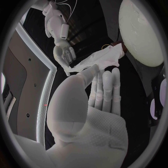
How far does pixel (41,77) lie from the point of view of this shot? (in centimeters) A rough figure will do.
Pixel (41,77) appears at a camera distance of 91 cm.

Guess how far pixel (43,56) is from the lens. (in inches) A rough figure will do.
From the lens, pixel (43,56) is about 38 in away.

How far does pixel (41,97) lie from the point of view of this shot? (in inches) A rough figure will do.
Seen from the camera, pixel (41,97) lies at a depth of 34 in.

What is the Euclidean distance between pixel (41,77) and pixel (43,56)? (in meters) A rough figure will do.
As the crow flies, pixel (41,77) to pixel (43,56) is 0.51 m.

